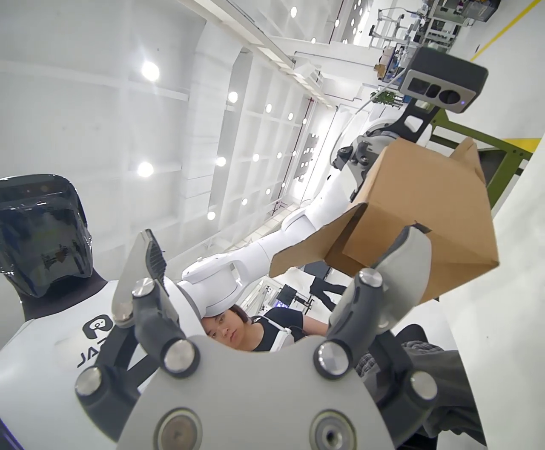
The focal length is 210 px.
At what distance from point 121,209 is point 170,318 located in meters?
4.53

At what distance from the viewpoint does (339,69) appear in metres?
4.20

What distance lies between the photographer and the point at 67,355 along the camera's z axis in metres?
0.21

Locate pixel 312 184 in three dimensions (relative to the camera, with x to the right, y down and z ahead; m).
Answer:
(1.498, -0.948, 6.606)

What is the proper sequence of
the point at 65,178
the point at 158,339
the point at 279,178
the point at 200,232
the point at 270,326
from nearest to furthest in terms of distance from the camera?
the point at 158,339, the point at 65,178, the point at 270,326, the point at 200,232, the point at 279,178

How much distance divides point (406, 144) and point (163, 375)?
8.18 inches

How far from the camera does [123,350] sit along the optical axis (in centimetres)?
6.6

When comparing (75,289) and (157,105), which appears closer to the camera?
(75,289)

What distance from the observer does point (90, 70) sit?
2735 mm

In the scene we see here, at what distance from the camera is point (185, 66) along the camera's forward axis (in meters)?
3.65

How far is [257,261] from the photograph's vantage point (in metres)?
0.49

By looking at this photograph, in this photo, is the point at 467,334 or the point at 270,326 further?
the point at 270,326

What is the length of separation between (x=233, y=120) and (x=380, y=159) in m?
4.99

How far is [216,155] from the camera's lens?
4.70 m

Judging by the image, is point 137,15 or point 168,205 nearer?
point 137,15

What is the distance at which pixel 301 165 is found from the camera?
6.75m

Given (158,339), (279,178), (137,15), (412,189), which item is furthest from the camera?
(279,178)

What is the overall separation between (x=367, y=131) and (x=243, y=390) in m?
0.32

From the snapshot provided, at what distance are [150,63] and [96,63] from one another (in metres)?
0.80

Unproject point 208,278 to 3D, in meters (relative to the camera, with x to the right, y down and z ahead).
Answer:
(-0.129, 0.145, 0.450)

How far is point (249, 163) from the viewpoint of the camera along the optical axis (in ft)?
17.81

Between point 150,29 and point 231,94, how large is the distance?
6.035 ft

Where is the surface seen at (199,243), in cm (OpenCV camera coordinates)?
(-168.0, 74.7, 510.8)
